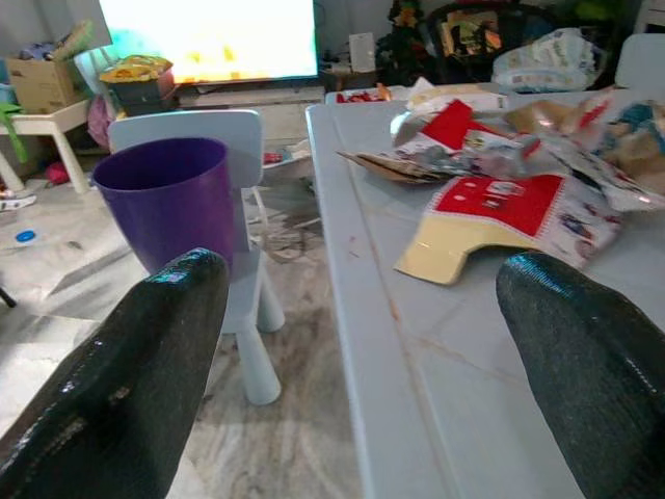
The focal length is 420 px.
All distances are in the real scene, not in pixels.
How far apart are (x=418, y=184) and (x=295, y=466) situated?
785 mm

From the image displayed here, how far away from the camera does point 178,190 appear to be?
0.84 m

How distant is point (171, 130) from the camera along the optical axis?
1.00 m

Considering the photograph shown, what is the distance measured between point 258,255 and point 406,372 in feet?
3.01

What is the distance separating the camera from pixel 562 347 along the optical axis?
0.253 feet

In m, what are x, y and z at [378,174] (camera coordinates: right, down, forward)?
(0.043, -0.060, 0.372)

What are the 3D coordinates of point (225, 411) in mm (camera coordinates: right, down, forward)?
(-255, 416, 1039)

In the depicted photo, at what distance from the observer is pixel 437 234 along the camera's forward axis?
0.900ft

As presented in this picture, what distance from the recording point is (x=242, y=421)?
39.87 inches

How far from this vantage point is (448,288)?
0.25m

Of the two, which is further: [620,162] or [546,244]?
[620,162]

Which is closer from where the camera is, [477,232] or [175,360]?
[175,360]

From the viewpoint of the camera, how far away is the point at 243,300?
0.95m

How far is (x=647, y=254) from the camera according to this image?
272 mm

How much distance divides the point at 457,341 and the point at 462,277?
54 mm

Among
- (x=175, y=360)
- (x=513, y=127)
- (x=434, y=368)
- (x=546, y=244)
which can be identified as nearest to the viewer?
(x=175, y=360)

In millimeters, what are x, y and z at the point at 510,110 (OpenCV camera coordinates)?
(203, -148, 471)

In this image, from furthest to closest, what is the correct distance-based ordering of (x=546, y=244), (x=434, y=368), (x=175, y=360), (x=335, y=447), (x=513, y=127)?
1. (x=335, y=447)
2. (x=513, y=127)
3. (x=546, y=244)
4. (x=434, y=368)
5. (x=175, y=360)

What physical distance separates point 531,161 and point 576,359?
0.29 m

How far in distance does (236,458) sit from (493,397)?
35.67 inches

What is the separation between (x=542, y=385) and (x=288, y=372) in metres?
1.10

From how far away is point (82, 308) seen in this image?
1401 mm
